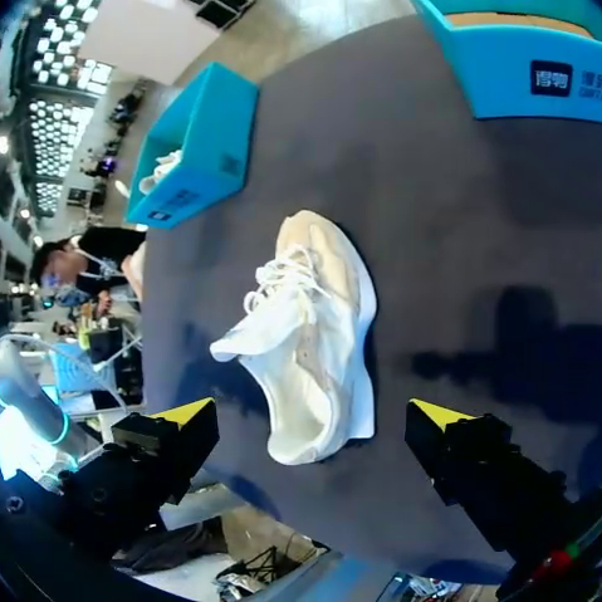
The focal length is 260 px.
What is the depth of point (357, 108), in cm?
31.2
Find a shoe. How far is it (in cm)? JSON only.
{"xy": [299, 338], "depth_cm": 22.6}
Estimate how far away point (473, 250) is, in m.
0.235
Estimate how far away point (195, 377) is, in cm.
54.6
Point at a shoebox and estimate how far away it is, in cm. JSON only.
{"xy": [207, 123], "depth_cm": 36.8}
